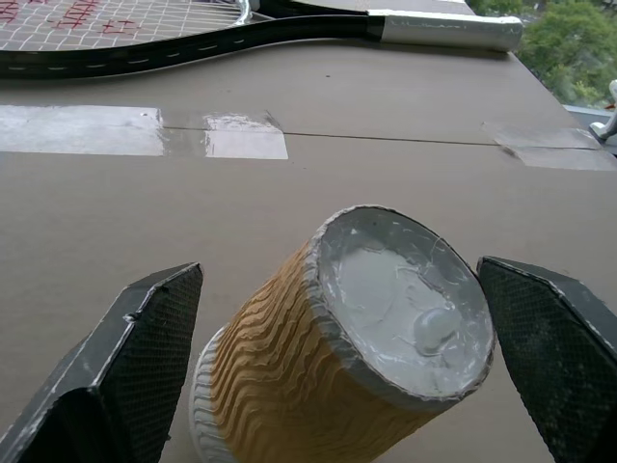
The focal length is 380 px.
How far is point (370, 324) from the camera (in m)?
0.080
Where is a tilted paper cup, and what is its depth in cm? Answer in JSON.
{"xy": [357, 358], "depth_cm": 7.2}
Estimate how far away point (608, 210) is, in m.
0.260
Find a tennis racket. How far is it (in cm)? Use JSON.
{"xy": [290, 29], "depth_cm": 34.9}
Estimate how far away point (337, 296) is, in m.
0.078
